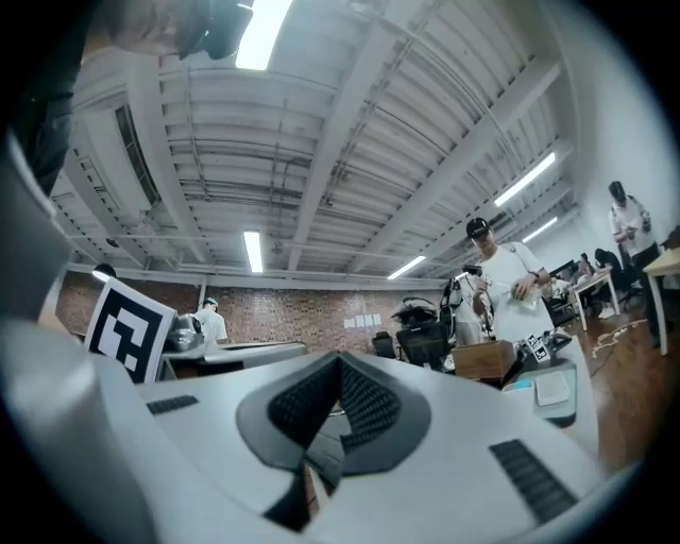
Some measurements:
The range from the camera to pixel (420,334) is 1.38 meters.
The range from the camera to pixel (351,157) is 1.74 meters.
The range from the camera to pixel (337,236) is 3.23 meters.
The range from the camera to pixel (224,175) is 1.60 meters.
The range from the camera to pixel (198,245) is 2.37 meters.
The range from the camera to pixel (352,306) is 4.27 meters.
